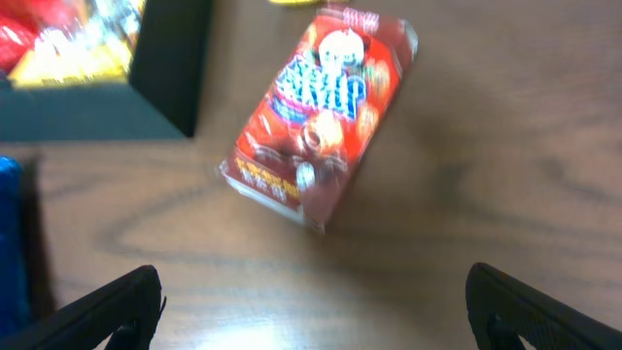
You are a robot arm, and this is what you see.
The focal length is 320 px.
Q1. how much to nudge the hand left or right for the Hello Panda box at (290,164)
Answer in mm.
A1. I need to move sideways to line up with the Hello Panda box at (290,164), and the move is 11 mm left.

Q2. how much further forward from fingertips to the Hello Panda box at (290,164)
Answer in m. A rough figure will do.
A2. In the pointing direction, the distance still to close between the jaws and the Hello Panda box at (290,164) is 0.09 m.

